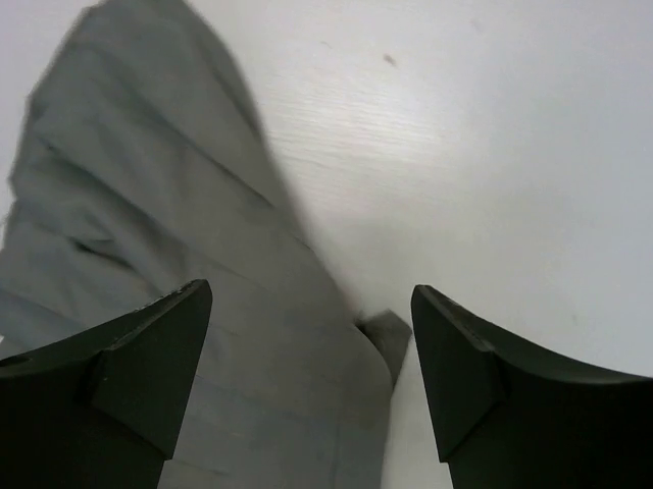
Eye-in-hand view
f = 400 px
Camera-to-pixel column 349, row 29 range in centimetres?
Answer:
approx. 33.1 centimeters
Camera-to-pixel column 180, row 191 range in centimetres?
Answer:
approx. 34.2 centimeters
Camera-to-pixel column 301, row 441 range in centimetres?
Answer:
approx. 36.9 centimeters
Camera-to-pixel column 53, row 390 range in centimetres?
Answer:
approx. 6.5 centimeters
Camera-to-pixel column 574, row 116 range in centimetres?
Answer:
approx. 31.3 centimeters
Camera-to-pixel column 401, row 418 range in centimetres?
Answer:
approx. 35.4 centimeters
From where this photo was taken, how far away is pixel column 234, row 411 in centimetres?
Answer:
approx. 37.4 centimeters
